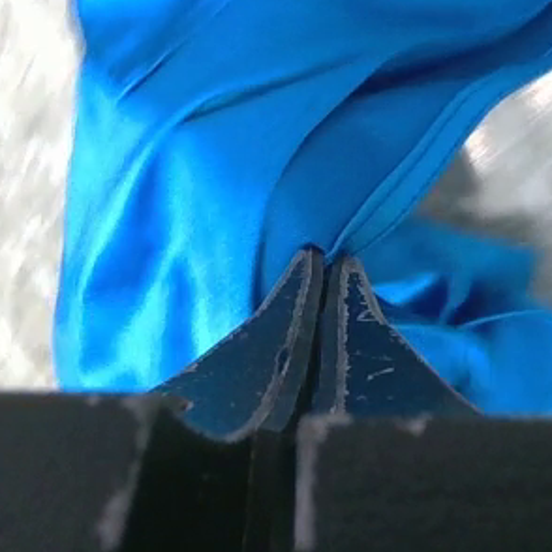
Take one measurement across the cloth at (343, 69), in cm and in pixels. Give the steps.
True size ≈ 15.9 cm
Edges: (84, 60), (538, 76)
Size in pixels = √((538 − 84)² + (76 − 60)²) = 454 px
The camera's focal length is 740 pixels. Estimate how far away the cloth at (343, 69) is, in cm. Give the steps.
Distance = focal length × true size / size in pixels = 740 × 15.9 / 454 = 25.9 cm
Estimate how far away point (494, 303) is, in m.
0.269
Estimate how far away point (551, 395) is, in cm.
25.5
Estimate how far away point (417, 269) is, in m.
0.260
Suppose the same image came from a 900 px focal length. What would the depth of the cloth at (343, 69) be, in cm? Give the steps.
Distance = focal length × true size / size in pixels = 900 × 15.9 / 454 = 31.5 cm
